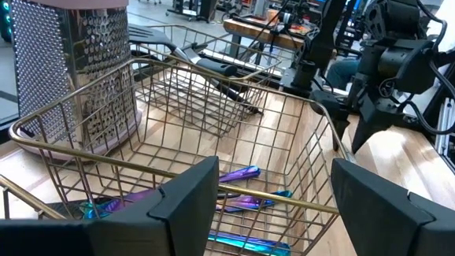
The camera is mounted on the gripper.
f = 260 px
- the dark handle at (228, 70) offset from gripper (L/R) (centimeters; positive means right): -5
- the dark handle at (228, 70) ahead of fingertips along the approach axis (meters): 0.30
